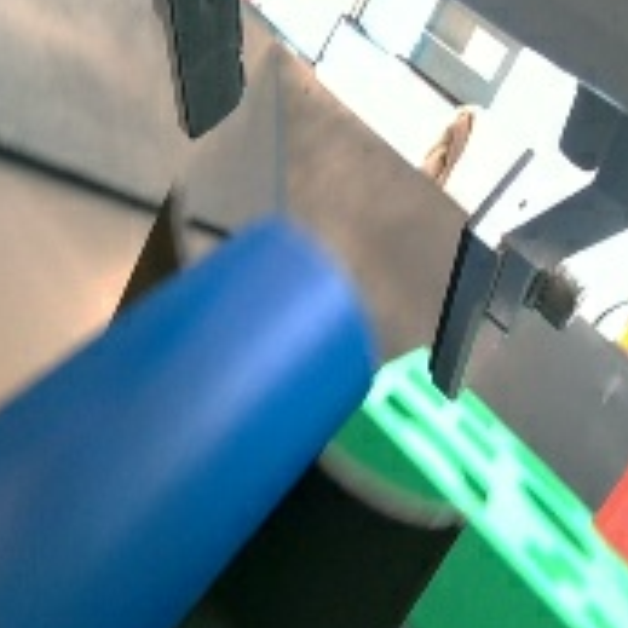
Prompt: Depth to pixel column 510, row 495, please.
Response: 31.2 cm

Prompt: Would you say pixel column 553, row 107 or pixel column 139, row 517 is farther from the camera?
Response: pixel column 553, row 107

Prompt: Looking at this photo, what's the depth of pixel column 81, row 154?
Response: 37.0 cm

